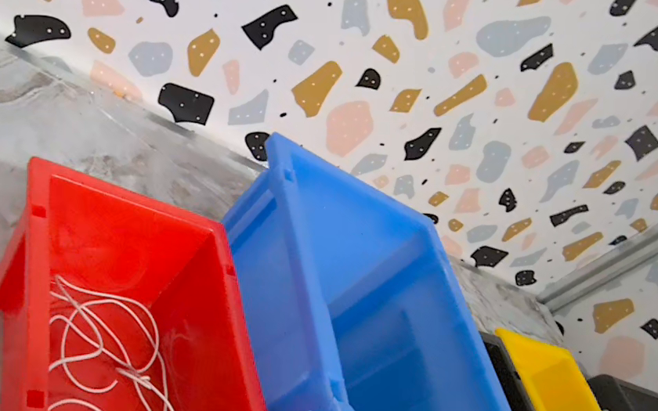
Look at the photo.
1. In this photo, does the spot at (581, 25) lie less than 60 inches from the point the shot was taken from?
yes
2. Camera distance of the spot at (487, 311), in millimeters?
730 millimeters
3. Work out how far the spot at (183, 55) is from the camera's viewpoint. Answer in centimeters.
48.6 centimeters
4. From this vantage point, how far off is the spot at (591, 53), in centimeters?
64.4 centimeters
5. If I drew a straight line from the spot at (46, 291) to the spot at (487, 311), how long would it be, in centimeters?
62.0 centimeters
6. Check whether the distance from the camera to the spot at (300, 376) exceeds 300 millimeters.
no
